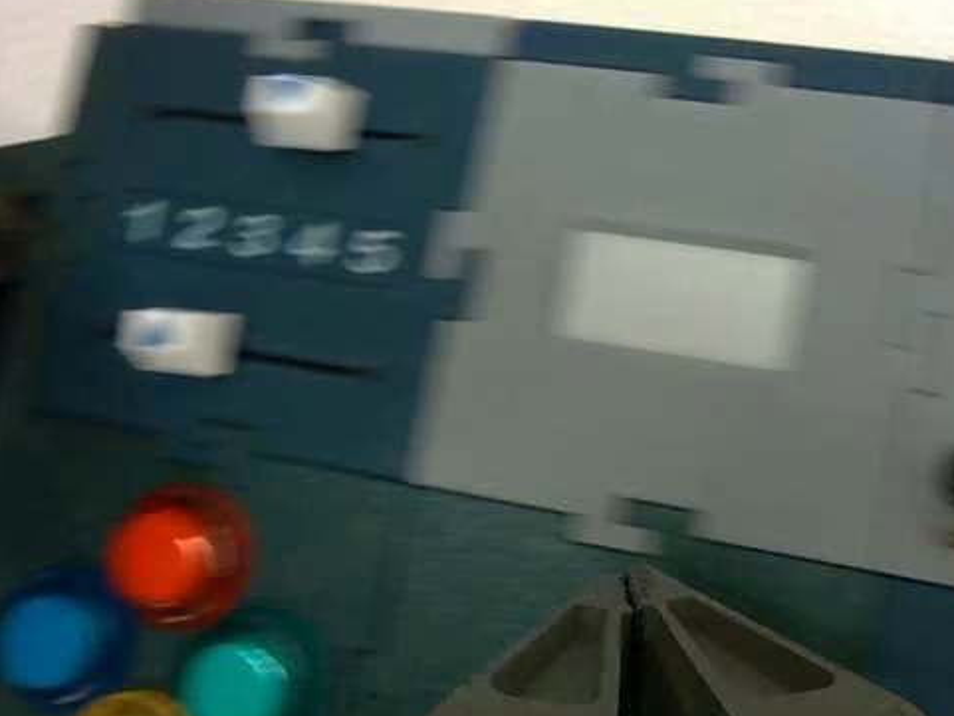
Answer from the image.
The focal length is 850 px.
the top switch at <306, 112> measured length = 25 mm
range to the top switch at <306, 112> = 181 mm
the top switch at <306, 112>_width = 15 mm
